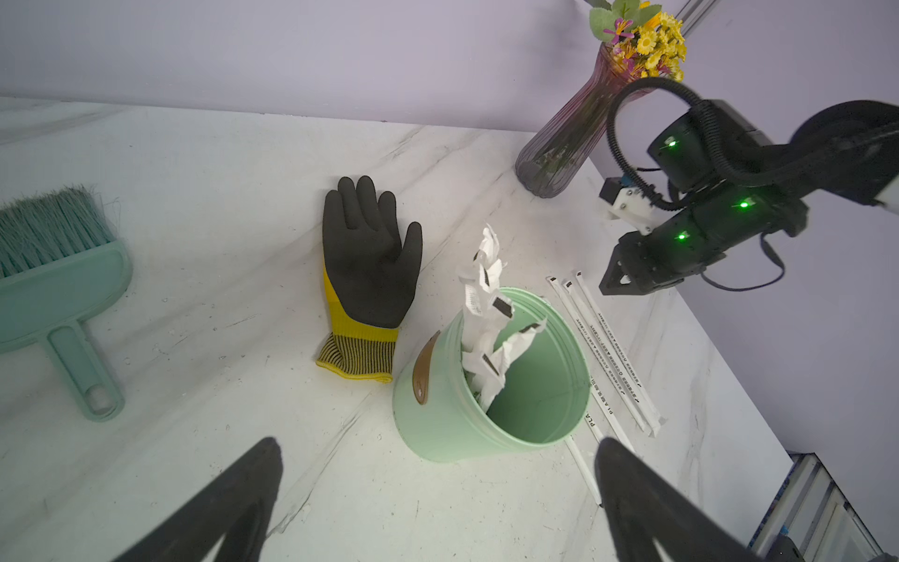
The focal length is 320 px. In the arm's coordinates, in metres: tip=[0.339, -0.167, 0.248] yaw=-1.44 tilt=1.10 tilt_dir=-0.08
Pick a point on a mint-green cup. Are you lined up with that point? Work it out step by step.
Mint-green cup: pixel (438, 417)
Where the gripper would land if lowered straight down: (342, 486)
Gap right in the image ≈ 0.048 m
Gap up in the image ≈ 0.037 m
Image right, in the arm's axes = (cos(yaw), sin(yaw)) = (cos(-1.44), sin(-1.44)) = (0.130, -0.991)
Image up, in the arm's axes = (-sin(yaw), cos(yaw)) = (0.991, 0.130)
Move = gap right × image right + gap up × image up = 0.048 × (0.130, -0.991) + 0.037 × (0.991, 0.130) = (0.043, -0.043) m
Target = tip + move = (0.339, -0.167) + (0.043, -0.043) = (0.382, -0.210) m
Length of the move = √(0.043² + (-0.043)²) = 0.061 m
Lined up (within 0.02 m)? 0.061 ≥ 0.02, so no
